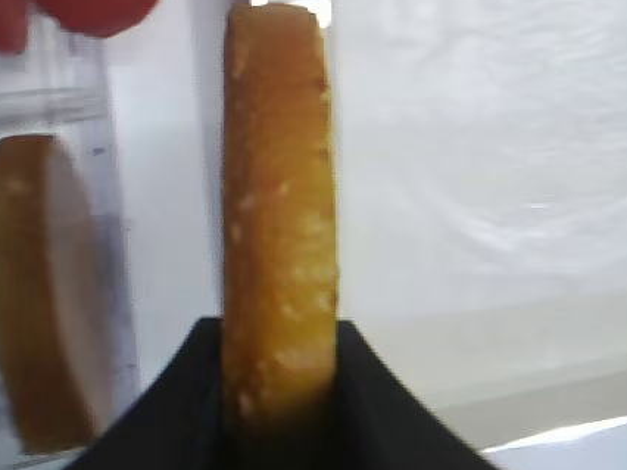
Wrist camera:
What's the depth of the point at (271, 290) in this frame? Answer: 9.8cm
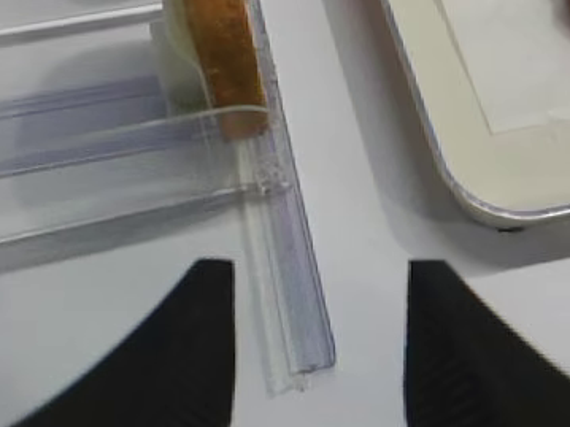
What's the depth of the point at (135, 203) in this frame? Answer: 32.0cm
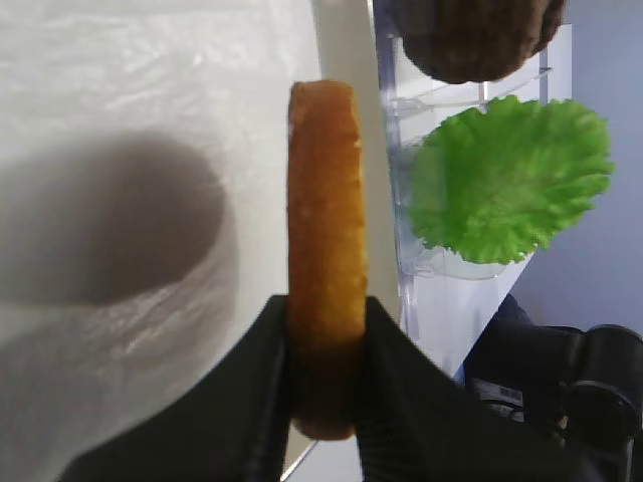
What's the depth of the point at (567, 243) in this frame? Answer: 125.7cm
